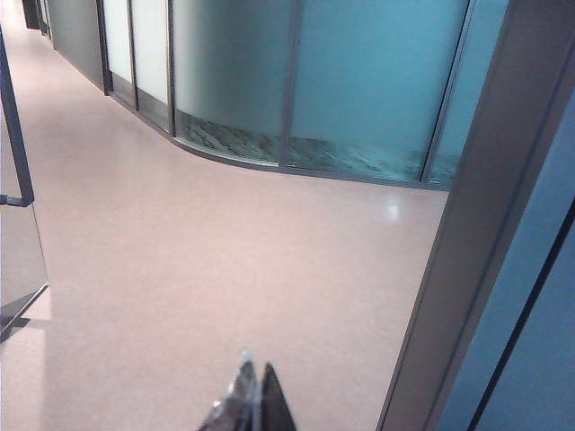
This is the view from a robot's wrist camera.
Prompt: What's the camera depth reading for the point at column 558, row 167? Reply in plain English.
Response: The distance between the lens and the point at column 558, row 167 is 20.4 cm.

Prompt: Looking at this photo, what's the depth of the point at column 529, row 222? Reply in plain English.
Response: Measured from the camera, the point at column 529, row 222 is 21.8 cm away.

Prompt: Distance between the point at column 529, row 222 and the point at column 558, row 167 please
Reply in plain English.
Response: From the point at column 529, row 222 to the point at column 558, row 167 it is 3.2 cm.

